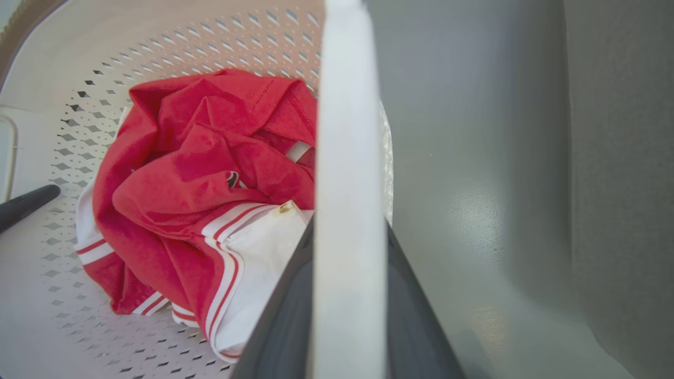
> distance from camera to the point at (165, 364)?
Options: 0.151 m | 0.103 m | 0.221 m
0.151 m
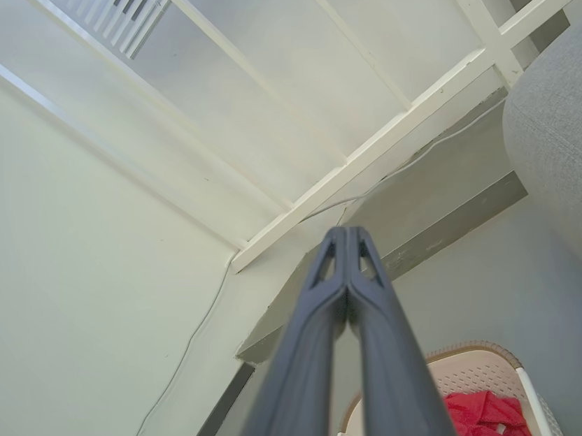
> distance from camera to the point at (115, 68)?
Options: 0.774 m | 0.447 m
0.774 m
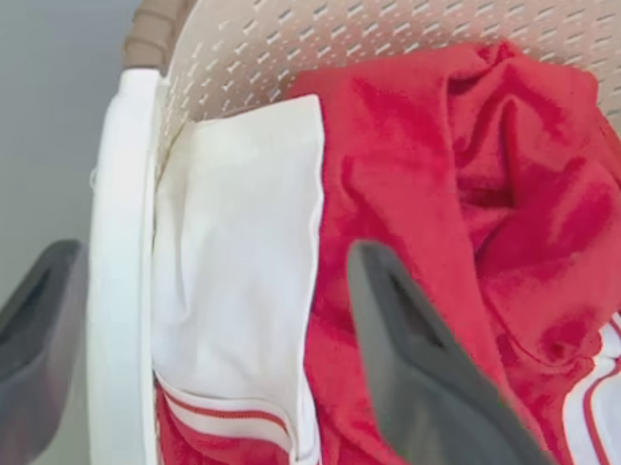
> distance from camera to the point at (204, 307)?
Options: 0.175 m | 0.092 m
0.175 m
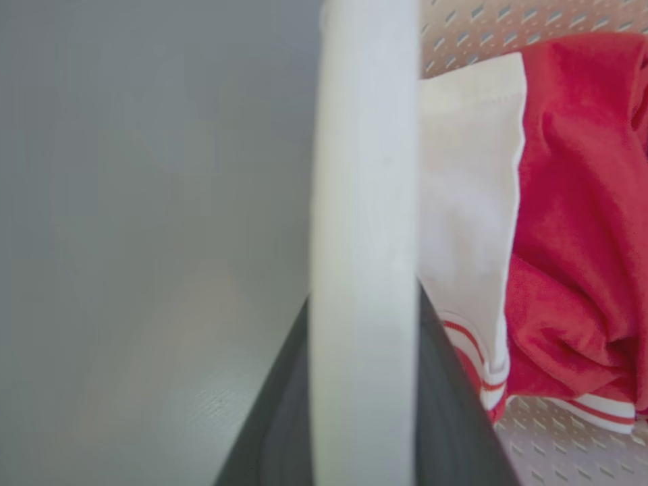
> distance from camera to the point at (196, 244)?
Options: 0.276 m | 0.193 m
0.193 m
